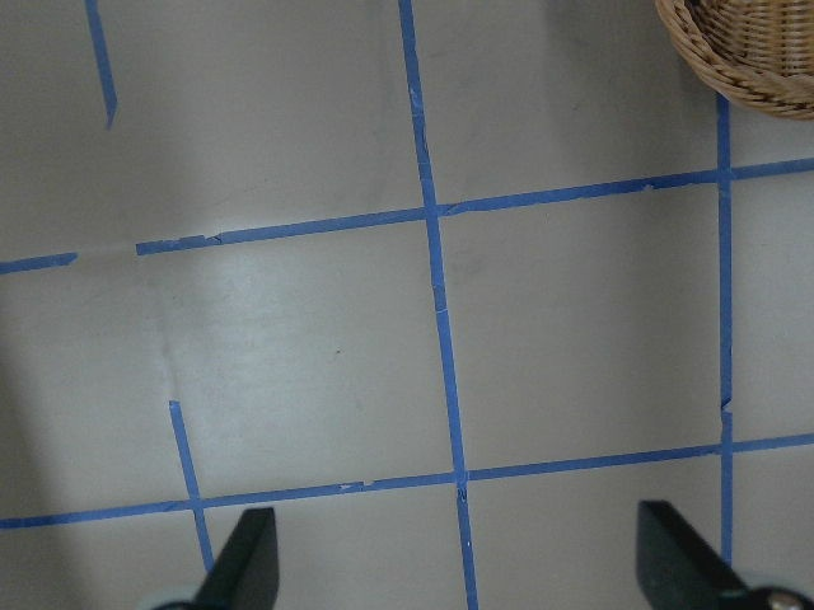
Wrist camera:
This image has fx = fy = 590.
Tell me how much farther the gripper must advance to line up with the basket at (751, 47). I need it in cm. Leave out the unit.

30.7

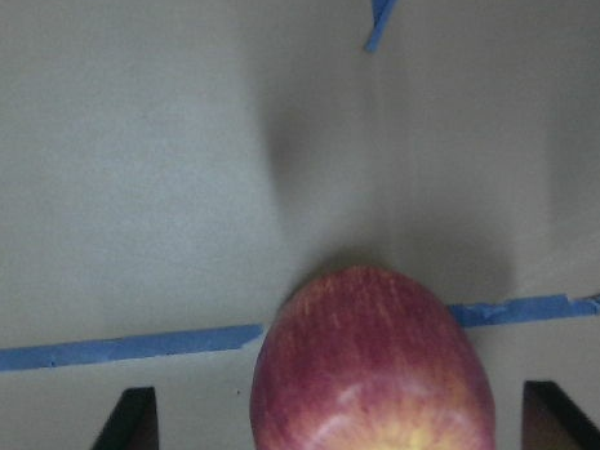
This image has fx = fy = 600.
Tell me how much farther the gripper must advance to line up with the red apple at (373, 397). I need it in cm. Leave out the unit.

0.6

